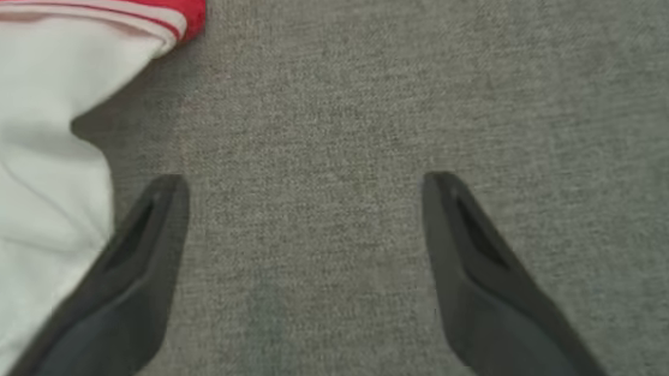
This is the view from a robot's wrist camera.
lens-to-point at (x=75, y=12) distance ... 14 centimeters
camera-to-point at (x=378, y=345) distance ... 13 centimeters
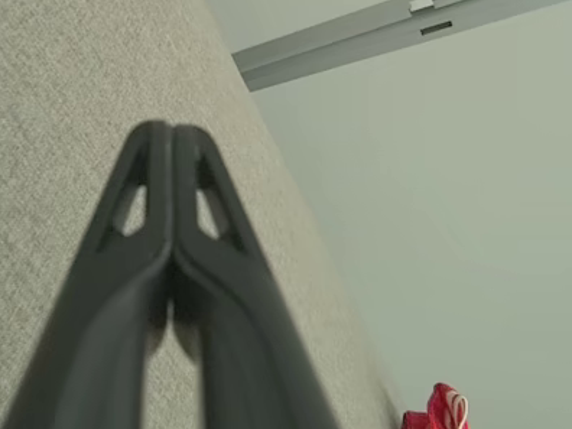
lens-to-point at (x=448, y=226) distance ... 100 centimeters
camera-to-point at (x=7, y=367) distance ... 20 centimeters
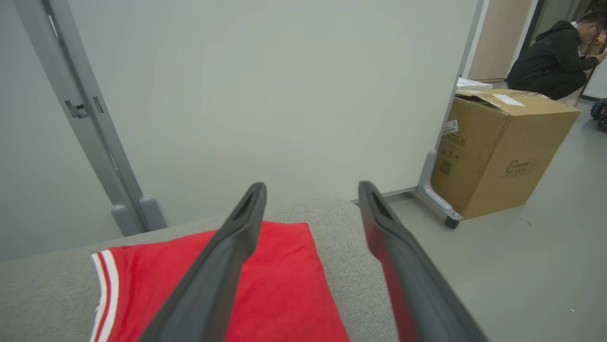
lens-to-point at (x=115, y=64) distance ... 44 centimeters
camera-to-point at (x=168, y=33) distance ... 45 centimeters
